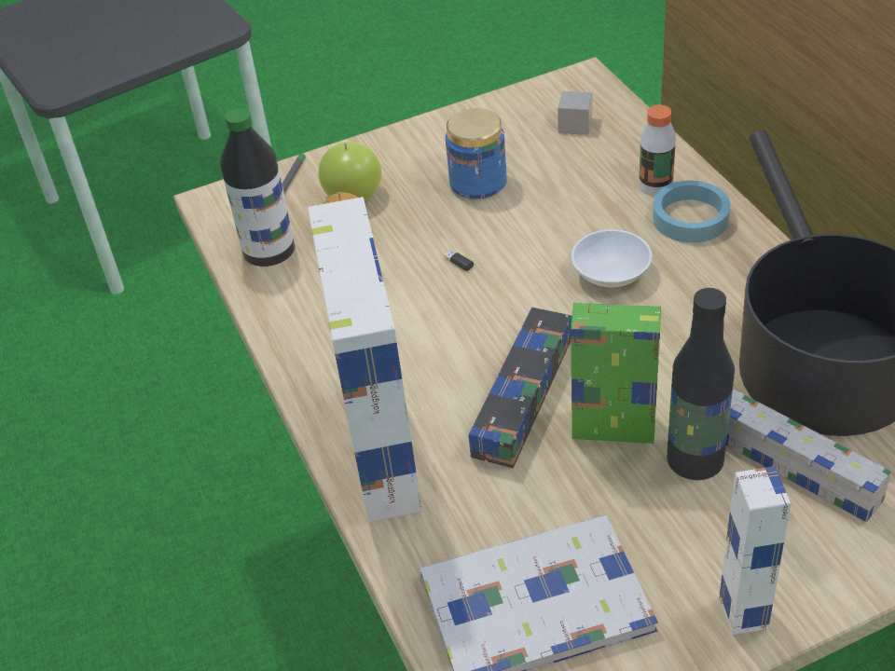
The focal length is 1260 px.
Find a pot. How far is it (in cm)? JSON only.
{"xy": [819, 318], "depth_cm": 146.6}
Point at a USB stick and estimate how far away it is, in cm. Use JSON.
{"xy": [459, 260], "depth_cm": 158.0}
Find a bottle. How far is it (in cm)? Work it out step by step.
Position in the image: (255, 193)
Edges: (228, 193), (280, 180)
Apparent size = √((280 − 228)² + (193 − 180)²) = 54 px
Actual size ≈ 6.6 cm
Depth = focal length × actual size ÷ apparent size = 1260 × 6.6 ÷ 54 = 154.0 cm
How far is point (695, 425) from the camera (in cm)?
125.8
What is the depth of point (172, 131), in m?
2.990
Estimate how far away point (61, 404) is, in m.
2.373
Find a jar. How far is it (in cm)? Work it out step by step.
Position in the image: (475, 153)
Edges: (472, 108), (479, 198)
Apparent size = √((479 − 472)² + (198 − 108)²) = 90 px
Actual size ≈ 11.8 cm
Depth = focal length × actual size ÷ apparent size = 1260 × 11.8 ÷ 90 = 165.2 cm
